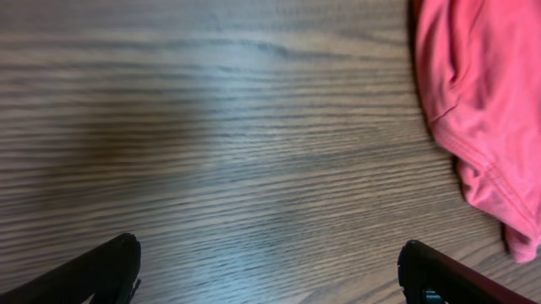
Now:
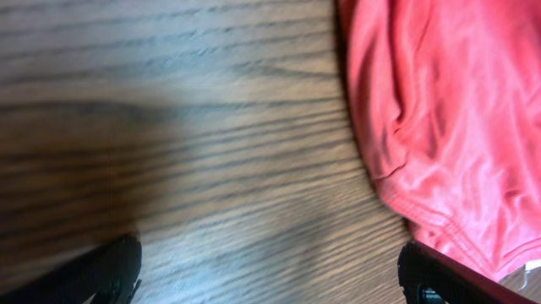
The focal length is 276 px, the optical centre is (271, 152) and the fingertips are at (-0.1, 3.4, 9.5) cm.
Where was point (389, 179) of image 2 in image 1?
[442, 119]
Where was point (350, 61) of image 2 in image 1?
[418, 33]
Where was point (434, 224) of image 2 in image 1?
[477, 162]
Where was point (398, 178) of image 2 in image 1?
[450, 118]
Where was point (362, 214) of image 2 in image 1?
[418, 151]
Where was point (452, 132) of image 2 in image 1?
[496, 92]
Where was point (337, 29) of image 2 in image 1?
[410, 10]
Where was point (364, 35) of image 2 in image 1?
[430, 15]
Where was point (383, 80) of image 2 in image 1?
[441, 48]
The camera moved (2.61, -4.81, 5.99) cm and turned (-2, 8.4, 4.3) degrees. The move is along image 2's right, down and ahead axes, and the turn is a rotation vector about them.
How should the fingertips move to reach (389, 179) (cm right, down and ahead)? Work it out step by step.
Match in image 1: (442, 119)
Lens distortion: small
With the camera's turn undone = (442, 119) rotated by (2, -8.4, -4.3) degrees = (388, 102)
Shift in y = 102 - 179 = -77 px
Pixels from centre = 102 - 152 = -50 px
Depth = (focal length * move down - pixels from centre * move ahead) / shift = (276 * (-4.81) - (-50) * 5.99) / (-77) = (-1327.56 - (-299.5)) / (-77) = -1028.06 / (-77) = 13.4 cm
Right of the camera = (x - centre x) * depth / focal length = (389 - 271) * 13.4 / 276 = 5.7 cm
Down from the camera = (y - centre y) * depth / focal length = (179 - 152) * 13.4 / 276 = 1.3 cm
Offset = (right, down, depth) - fingertips = (5.7, 1.3, 13.4) - (-0.1, 3.4, 9.5) = (5.8, -2.1, 3.9) cm
Is that point where the fingertips would close? no
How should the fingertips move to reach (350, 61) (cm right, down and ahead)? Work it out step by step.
Match in image 1: (418, 33)
Lens distortion: small
With the camera's turn undone = (418, 33) rotated by (2, -8.4, -4.3) degrees = (362, 20)
Shift in y = 20 - 61 = -41 px
Pixels from centre = 20 - 152 = -132 px
Depth = (focal length * move down - pixels from centre * move ahead) / shift = (276 * (-4.81) - (-132) * 5.99) / (-41) = (-1327.56 - (-790.68)) / (-41) = -536.88 / (-41) = 13.1 cm
Right of the camera = (x - centre x) * depth / focal length = (350 - 271) * 13.1 / 276 = 3.7 cm
Down from the camera = (y - centre y) * depth / focal length = (61 - 152) * 13.1 / 276 = -4.3 cm
Offset = (right, down, depth) - fingertips = (3.7, -4.3, 13.1) - (-0.1, 3.4, 9.5) = (3.8, -7.7, 3.6) cm
Is that point where the fingertips would close? no
